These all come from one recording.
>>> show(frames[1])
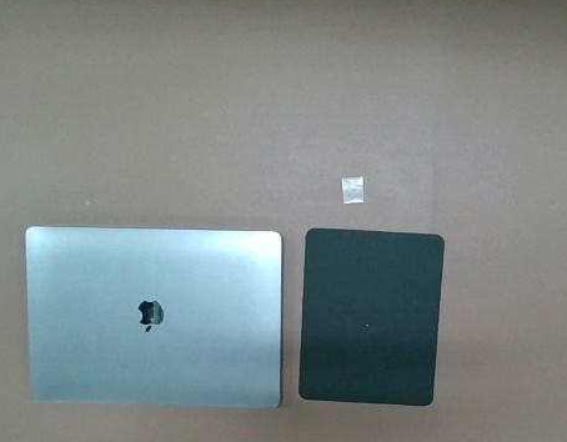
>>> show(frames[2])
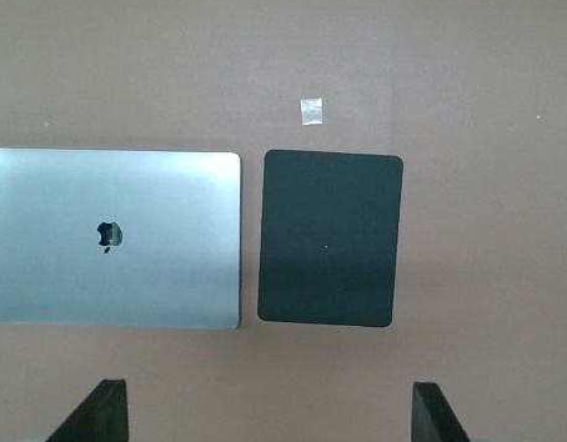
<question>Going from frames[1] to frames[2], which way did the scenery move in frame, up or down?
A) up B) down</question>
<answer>A) up</answer>
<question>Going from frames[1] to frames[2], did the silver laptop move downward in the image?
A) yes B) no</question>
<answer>B) no</answer>
